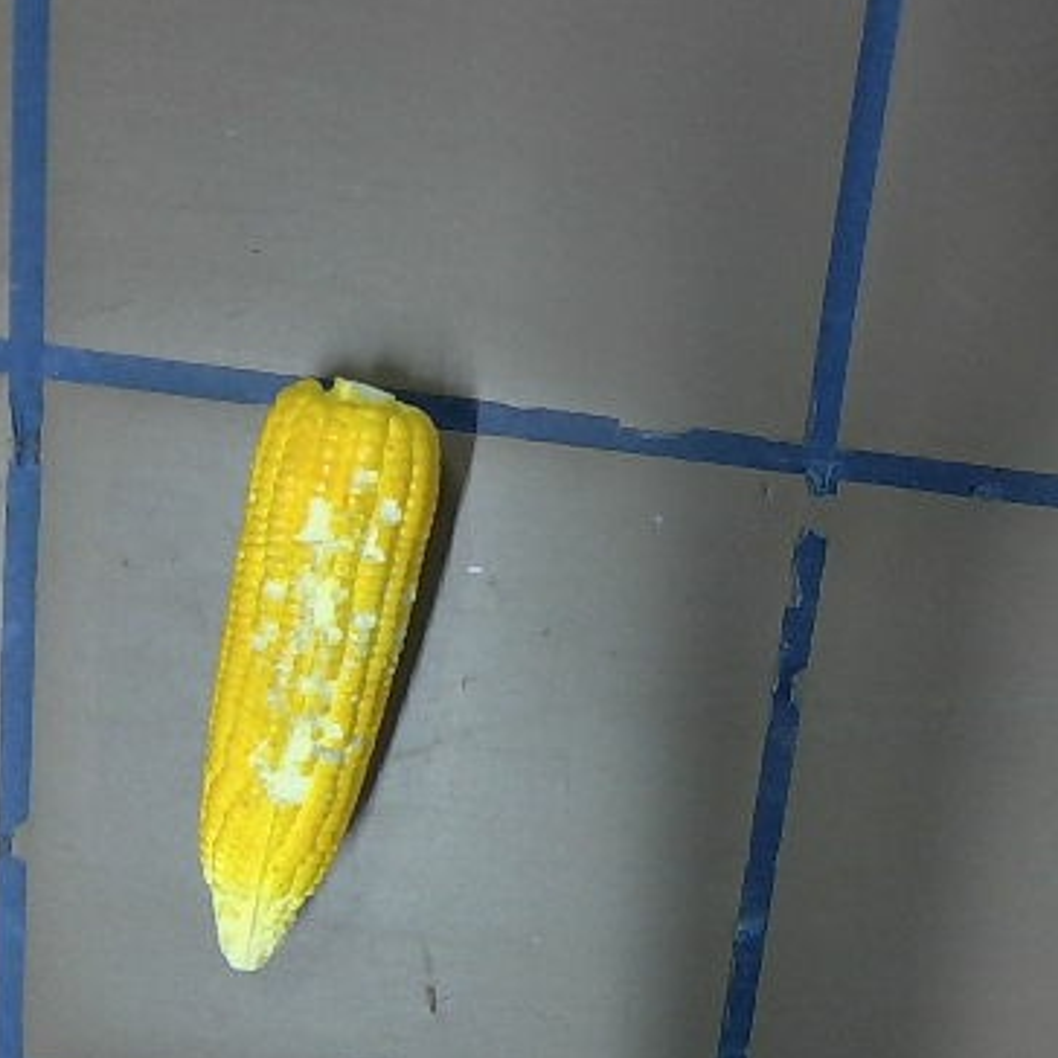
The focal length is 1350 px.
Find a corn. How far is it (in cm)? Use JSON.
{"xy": [347, 460], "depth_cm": 36.0}
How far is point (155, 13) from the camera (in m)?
0.38
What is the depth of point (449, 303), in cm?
39.6
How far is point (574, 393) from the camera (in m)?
0.40
